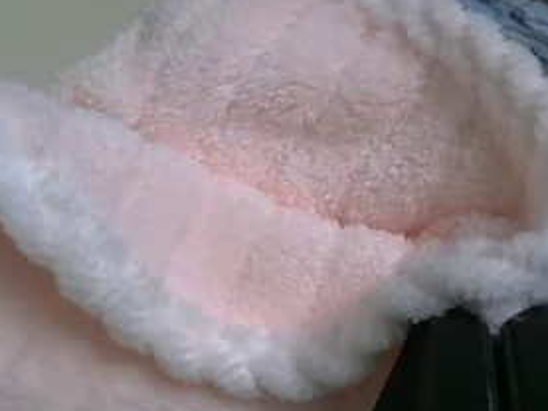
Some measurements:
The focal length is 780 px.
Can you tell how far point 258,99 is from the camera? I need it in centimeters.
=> The camera is 14.2 cm from point 258,99.
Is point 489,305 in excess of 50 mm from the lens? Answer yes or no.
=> yes
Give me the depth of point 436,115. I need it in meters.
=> The camera is 0.136 m from point 436,115.
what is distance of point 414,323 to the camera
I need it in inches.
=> It's 4.1 in away.
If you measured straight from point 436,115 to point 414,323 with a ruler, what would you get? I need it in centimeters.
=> Roughly 4.7 cm.
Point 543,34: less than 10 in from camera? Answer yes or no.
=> no
